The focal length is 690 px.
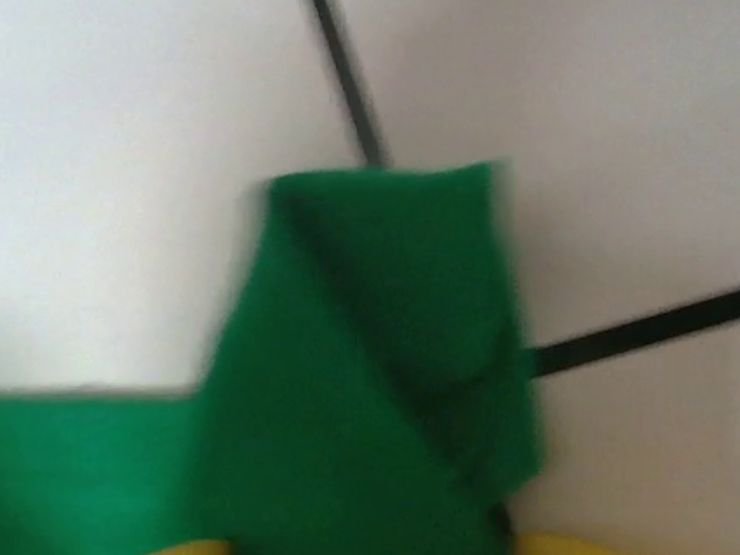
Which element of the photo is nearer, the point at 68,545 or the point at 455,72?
the point at 455,72

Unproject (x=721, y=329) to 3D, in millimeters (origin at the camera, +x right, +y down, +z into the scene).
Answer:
(43, 6, 83)

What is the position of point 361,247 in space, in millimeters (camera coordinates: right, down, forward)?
(-1, -4, 88)

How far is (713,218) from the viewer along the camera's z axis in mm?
83

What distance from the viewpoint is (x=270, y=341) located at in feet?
0.294

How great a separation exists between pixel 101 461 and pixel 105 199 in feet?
0.144

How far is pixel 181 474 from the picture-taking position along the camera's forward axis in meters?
0.099

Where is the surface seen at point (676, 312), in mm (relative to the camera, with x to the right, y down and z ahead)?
(38, 4, 85)

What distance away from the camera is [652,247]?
86mm

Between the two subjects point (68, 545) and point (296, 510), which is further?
point (68, 545)

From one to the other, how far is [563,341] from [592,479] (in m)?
0.018

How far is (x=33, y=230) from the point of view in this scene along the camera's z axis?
12.0 cm

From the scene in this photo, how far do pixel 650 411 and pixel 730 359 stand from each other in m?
0.011

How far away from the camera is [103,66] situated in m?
0.114

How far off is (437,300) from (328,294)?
1.4 centimetres

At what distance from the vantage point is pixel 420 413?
0.088m

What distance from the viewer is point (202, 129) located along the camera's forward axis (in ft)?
0.353

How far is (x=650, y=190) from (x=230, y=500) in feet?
0.224

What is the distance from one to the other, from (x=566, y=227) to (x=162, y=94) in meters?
0.066

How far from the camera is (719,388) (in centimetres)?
8.3
